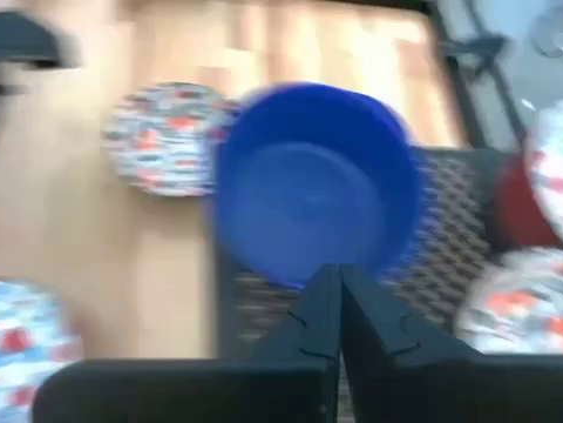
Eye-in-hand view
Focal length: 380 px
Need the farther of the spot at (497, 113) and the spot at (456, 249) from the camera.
the spot at (497, 113)
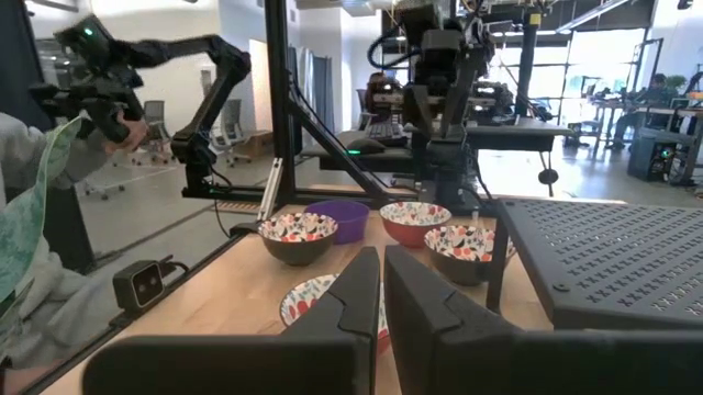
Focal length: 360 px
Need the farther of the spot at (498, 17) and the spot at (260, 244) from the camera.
the spot at (498, 17)
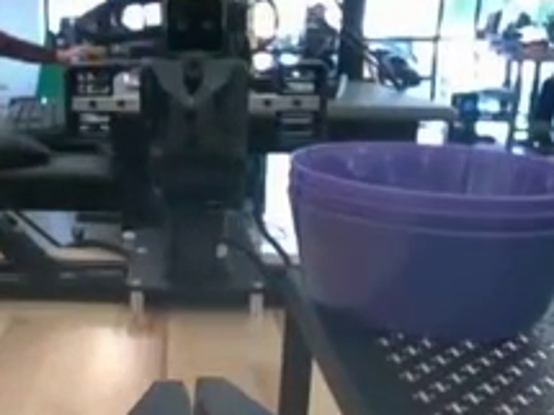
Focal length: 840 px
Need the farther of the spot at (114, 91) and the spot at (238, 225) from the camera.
the spot at (238, 225)
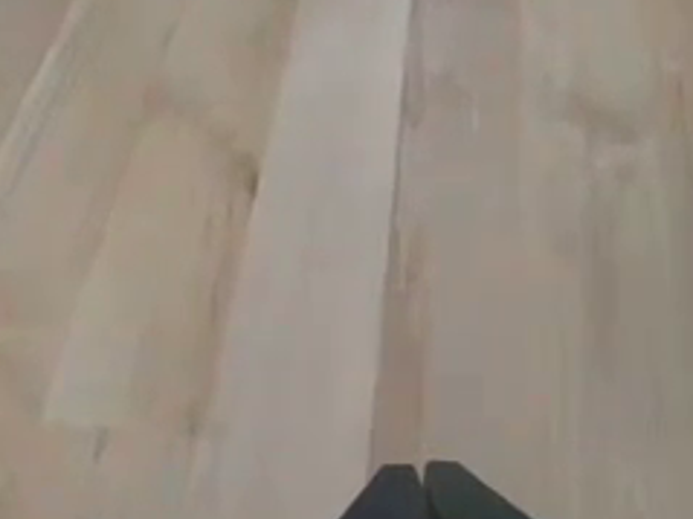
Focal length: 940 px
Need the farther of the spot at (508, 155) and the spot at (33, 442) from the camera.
the spot at (508, 155)
